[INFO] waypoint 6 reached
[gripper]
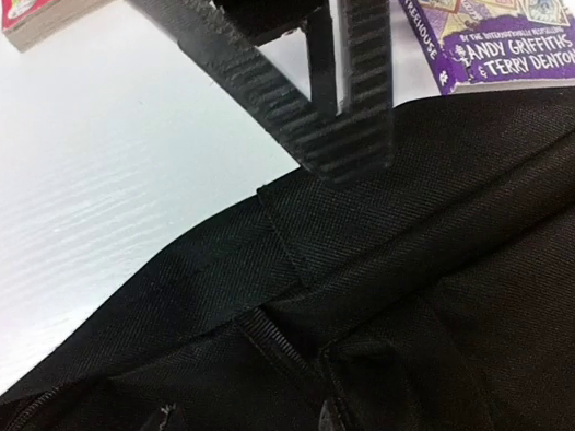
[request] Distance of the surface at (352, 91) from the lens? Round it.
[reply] About 7 cm.
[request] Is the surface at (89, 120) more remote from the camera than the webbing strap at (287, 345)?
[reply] Yes.
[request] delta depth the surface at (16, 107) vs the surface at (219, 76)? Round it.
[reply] About 12 cm.
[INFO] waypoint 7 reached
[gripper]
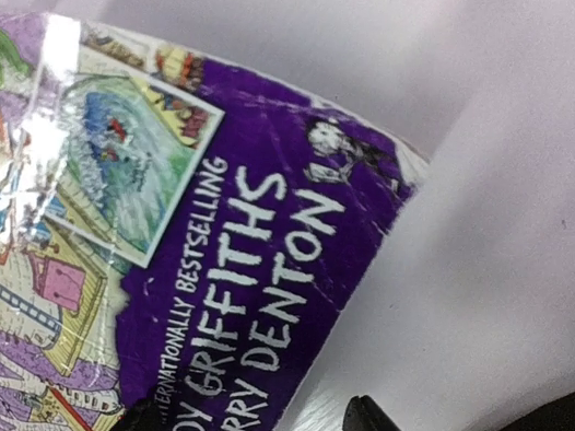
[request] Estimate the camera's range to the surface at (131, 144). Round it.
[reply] About 8 cm.
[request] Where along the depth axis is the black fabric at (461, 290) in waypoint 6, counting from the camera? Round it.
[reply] About 13 cm.
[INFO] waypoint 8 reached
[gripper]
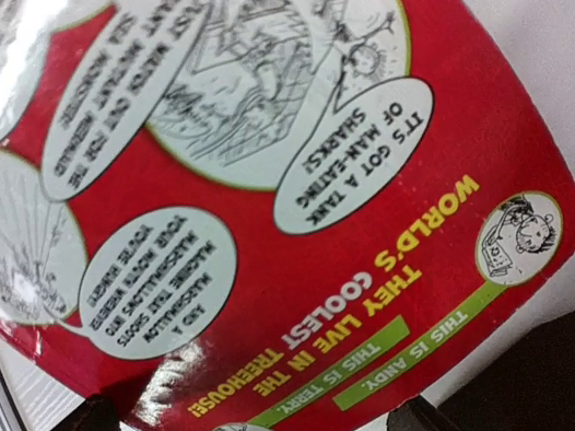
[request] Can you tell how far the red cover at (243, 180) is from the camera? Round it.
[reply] About 7 cm.
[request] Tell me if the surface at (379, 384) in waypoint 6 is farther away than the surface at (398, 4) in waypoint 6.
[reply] No.
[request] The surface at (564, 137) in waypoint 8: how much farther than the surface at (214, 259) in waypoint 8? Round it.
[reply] About 4 cm.
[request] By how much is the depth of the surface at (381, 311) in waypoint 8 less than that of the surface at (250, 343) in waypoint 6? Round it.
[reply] 4 cm.
